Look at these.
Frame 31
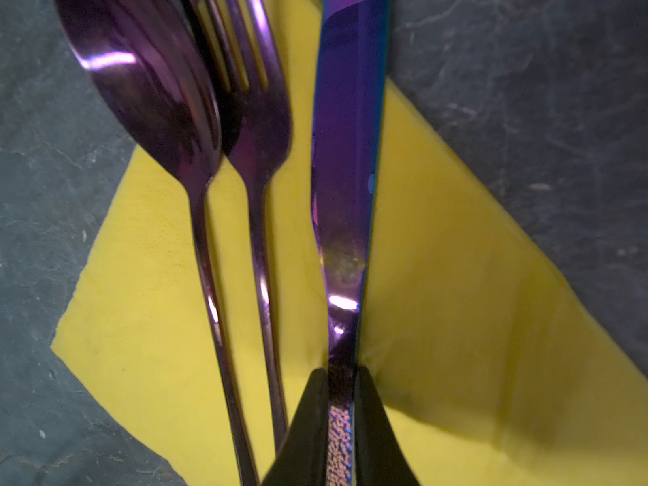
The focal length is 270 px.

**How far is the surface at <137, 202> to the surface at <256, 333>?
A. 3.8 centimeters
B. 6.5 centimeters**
B.

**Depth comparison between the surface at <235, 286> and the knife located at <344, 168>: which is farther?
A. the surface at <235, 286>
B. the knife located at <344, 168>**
A.

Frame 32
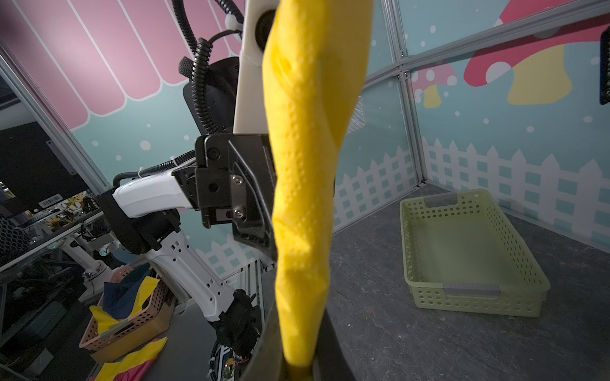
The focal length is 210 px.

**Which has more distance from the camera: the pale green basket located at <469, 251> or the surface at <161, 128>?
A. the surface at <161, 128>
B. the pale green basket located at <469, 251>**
A.

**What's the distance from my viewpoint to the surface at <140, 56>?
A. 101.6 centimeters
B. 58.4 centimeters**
B.

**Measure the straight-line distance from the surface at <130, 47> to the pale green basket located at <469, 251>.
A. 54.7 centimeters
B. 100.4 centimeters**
B.

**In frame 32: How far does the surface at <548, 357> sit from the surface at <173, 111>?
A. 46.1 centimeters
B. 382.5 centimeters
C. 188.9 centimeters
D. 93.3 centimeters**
D.

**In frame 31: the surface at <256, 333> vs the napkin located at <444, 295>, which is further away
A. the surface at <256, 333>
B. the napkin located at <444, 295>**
A.

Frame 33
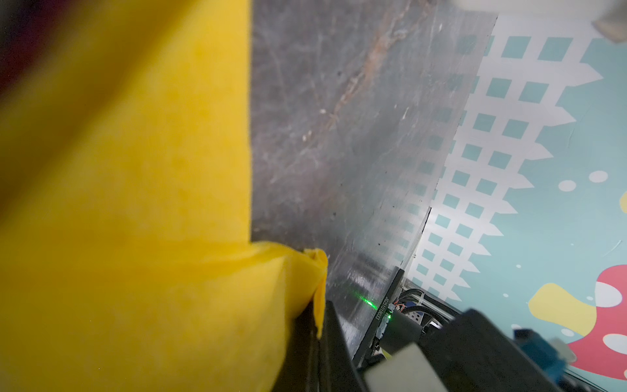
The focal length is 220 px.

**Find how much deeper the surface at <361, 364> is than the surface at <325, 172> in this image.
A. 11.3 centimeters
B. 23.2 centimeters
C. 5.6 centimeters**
B.

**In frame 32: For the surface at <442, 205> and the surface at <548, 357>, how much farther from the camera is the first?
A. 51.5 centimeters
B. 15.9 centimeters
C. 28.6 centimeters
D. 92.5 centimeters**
C.

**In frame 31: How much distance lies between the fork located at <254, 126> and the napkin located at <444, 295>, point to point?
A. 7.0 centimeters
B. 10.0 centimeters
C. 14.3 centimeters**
A.

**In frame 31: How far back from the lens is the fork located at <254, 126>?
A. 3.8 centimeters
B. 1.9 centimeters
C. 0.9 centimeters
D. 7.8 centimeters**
D.

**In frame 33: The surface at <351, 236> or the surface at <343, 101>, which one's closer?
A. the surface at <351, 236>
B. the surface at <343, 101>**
B.

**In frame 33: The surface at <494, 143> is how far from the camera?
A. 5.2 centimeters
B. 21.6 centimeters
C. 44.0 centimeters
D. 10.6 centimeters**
C.

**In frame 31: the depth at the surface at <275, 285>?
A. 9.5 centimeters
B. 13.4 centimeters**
A.

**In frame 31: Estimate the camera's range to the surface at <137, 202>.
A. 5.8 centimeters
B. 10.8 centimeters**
B.

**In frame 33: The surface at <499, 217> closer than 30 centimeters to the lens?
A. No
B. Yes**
A.

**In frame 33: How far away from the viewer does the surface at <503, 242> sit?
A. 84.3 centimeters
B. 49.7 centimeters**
B.

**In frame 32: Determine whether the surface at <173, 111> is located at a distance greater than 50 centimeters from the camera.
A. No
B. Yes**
B.

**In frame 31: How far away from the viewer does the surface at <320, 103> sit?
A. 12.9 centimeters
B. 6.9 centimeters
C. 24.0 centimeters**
B.

